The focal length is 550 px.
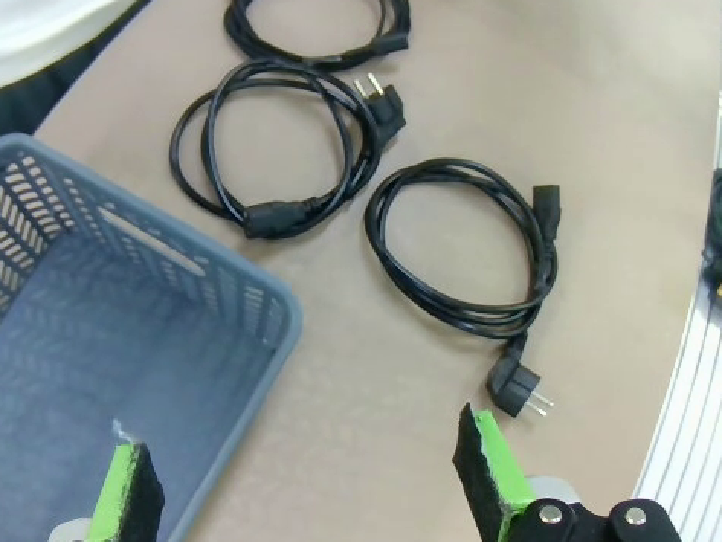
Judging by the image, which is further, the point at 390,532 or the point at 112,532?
the point at 390,532

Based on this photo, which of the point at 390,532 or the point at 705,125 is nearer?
the point at 390,532

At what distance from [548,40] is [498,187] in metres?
0.218

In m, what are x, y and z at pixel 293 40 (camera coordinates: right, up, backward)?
(-0.060, 0.217, -0.488)

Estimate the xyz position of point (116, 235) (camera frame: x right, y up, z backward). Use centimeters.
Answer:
(-16.4, 2.5, -34.8)

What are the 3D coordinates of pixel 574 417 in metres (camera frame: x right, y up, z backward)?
(0.174, -0.116, -0.415)

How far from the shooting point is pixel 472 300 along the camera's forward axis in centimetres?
43.2

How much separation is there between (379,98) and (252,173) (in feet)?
0.394

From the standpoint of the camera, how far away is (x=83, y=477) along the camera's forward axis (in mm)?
341

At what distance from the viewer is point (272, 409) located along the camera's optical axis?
382 millimetres

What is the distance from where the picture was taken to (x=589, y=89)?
529 millimetres

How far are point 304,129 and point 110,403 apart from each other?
270mm

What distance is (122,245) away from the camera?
1.187 ft

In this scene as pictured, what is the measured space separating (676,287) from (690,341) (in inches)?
8.07

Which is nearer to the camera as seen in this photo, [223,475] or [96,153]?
[223,475]

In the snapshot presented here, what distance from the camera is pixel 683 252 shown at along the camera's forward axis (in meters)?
0.485

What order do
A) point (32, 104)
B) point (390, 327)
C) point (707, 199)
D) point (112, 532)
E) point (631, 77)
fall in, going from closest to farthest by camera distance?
point (112, 532) → point (390, 327) → point (32, 104) → point (707, 199) → point (631, 77)

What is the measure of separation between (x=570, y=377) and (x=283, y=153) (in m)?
0.298

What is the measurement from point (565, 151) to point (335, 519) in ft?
1.251

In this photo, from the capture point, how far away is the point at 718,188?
26.84 inches

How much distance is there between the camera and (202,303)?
386 mm

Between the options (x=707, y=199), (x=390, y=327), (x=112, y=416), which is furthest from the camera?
(x=707, y=199)

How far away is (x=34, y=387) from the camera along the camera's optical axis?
35.4 cm
